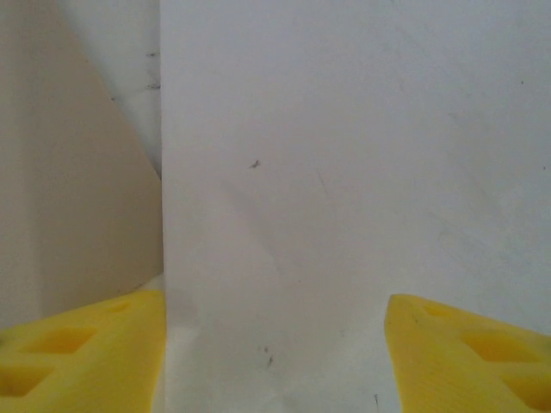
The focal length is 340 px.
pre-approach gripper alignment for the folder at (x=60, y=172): Left 5.4 cm and up 3.9 cm.
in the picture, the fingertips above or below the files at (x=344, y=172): Below.
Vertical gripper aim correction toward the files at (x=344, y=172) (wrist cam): Up.
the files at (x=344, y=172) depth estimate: 11.3 cm.
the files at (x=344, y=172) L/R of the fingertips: Right.
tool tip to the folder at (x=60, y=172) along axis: 0.7 cm.
